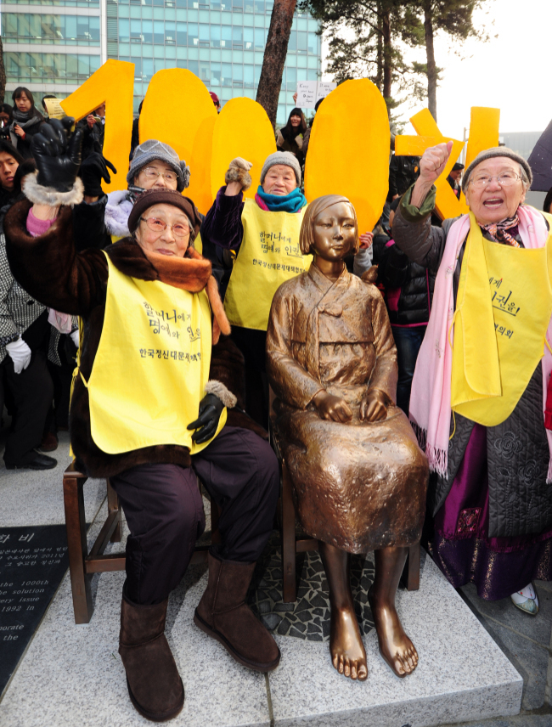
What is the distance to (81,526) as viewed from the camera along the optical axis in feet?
7.11

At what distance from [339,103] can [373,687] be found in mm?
3077

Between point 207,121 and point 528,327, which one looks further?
point 207,121

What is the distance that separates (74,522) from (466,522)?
75.6 inches

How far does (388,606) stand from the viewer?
2.02 metres

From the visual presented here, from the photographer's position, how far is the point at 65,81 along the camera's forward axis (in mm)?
39531

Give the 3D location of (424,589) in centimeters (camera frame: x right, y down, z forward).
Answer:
(75, 115, 242)

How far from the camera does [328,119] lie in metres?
2.96

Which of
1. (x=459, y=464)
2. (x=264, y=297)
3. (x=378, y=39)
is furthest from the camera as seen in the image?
(x=378, y=39)

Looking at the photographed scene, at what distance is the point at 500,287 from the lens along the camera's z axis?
2260 millimetres

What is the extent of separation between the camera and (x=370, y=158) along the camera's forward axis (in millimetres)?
2832

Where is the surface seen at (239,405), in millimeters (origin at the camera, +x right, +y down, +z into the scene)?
(-182, 208, 2350)

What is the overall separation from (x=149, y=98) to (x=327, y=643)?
3.27 m

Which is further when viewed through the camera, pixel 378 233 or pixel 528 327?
pixel 378 233

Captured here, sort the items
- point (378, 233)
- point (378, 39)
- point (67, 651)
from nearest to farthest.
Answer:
1. point (67, 651)
2. point (378, 233)
3. point (378, 39)

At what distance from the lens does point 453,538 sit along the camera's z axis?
2.45 metres

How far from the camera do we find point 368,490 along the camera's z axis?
6.25ft

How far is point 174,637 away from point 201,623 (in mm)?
134

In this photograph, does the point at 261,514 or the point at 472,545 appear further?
the point at 472,545

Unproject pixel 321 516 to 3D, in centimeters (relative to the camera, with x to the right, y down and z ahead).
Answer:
(19, 63, 196)

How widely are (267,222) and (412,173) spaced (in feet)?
6.37

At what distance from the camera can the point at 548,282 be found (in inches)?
85.0

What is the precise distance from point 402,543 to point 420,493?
0.71 ft
